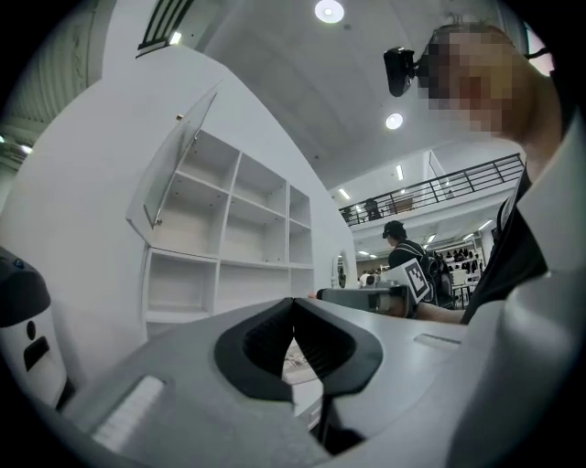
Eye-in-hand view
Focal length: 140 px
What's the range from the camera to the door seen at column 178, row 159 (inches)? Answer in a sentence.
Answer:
The estimated depth of the door seen at column 178, row 159 from the camera is 15.7 inches.
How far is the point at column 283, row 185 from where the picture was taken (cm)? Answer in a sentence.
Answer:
The distance from the camera to the point at column 283, row 185 is 103.9 centimeters.
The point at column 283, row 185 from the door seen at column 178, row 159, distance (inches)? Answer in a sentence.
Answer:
Measured point to point, the point at column 283, row 185 and the door seen at column 178, row 159 are 29.2 inches apart.
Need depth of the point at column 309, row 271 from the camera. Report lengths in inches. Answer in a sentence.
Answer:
Seen from the camera, the point at column 309, row 271 lies at a depth of 41.6 inches.
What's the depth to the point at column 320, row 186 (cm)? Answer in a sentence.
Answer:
The point at column 320, row 186 appears at a camera distance of 212.5 centimeters.
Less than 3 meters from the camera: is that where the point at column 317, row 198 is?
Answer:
Yes.
